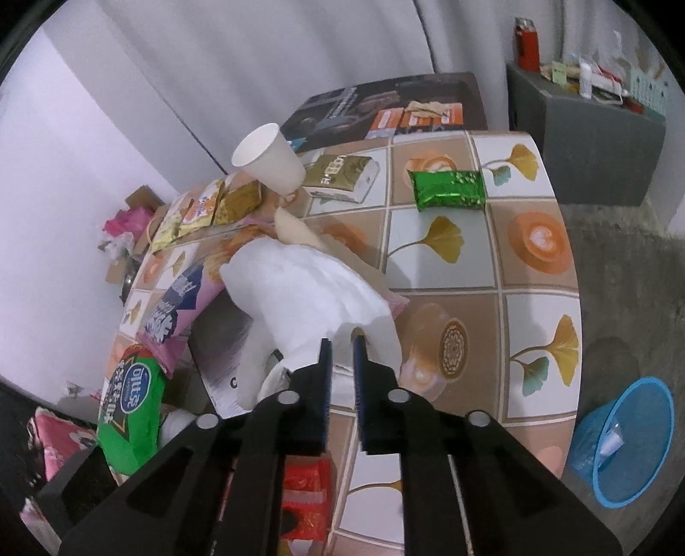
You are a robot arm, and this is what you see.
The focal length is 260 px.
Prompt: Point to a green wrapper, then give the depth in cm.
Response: x=448, y=188, 21.8 cm

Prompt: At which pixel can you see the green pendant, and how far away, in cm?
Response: no green pendant visible

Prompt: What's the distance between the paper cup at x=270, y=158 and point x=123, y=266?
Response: 113.9 cm

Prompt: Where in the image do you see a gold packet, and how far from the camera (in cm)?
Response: x=343, y=175, 27.0 cm

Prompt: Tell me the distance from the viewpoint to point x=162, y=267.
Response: 41.5 cm

